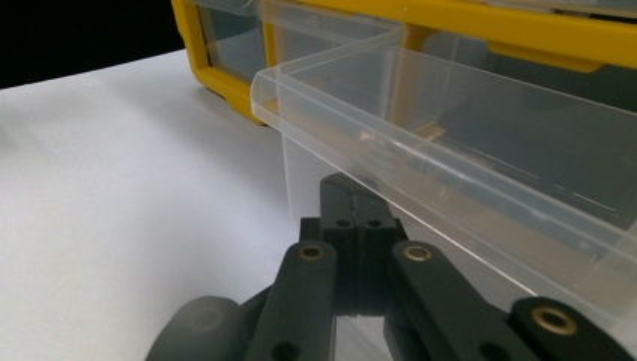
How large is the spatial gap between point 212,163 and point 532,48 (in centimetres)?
21.2

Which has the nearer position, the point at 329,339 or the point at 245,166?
the point at 329,339

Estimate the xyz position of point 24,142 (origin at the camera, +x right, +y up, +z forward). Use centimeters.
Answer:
(-25.1, 3.2, 27.8)

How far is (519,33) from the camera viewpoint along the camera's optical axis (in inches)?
4.86

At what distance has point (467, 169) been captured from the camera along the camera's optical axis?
67mm

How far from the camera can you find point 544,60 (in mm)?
124

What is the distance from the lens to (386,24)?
0.543ft

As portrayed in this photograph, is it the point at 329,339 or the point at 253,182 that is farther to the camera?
the point at 253,182

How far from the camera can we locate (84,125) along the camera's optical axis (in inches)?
11.80

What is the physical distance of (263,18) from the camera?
228 mm

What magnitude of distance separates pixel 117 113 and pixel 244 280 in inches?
9.73

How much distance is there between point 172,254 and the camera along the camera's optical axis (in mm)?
184

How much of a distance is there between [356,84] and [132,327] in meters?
0.151

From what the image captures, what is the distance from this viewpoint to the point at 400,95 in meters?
0.168

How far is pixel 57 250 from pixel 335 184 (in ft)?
0.591

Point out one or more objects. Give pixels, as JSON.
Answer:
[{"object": "clear lip", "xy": [451, 151]}]

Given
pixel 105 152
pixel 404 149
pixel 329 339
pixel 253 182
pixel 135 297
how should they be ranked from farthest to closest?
pixel 105 152 → pixel 253 182 → pixel 135 297 → pixel 404 149 → pixel 329 339

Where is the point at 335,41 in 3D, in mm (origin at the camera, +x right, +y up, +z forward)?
(10, 80, 187)
